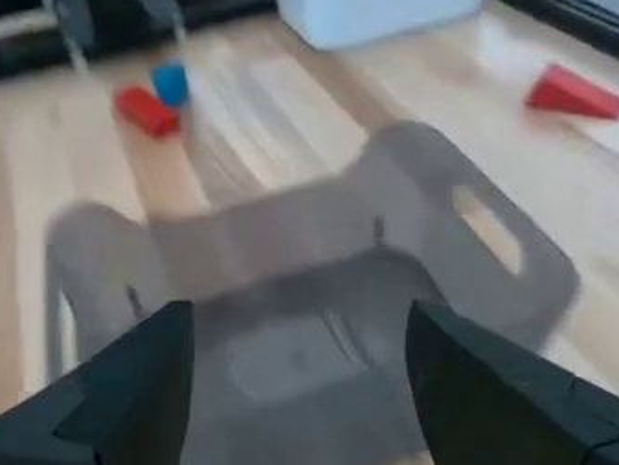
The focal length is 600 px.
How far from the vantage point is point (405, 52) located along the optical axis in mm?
548

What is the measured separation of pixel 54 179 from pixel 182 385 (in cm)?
39.2

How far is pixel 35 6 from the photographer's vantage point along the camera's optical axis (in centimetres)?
91.0

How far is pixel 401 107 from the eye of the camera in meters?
0.48

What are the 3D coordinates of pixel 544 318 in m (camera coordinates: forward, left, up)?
(0.228, -0.085, -0.032)

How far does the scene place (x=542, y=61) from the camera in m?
0.52

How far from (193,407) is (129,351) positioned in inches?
8.64

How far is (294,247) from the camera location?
0.36 meters

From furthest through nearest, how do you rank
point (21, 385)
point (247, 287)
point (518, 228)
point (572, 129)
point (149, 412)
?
point (572, 129) → point (247, 287) → point (21, 385) → point (518, 228) → point (149, 412)

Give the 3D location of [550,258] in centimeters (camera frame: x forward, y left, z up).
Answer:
(23.8, -9.1, -1.0)

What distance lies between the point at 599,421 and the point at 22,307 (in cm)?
33.9

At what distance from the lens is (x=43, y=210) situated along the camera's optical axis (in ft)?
1.33

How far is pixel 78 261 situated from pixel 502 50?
0.42 m

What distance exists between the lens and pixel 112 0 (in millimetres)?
571

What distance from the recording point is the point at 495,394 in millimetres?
77

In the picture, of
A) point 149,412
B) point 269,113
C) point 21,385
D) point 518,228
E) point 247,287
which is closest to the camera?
point 149,412

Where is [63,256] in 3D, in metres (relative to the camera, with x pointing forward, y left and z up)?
(0.267, 0.115, -0.011)

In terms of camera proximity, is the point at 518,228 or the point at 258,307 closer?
the point at 518,228

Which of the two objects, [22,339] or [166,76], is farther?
[166,76]

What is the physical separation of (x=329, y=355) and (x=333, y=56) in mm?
337

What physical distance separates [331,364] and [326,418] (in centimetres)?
3.0

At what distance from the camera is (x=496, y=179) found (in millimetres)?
406

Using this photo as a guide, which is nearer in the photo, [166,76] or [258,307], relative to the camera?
[258,307]
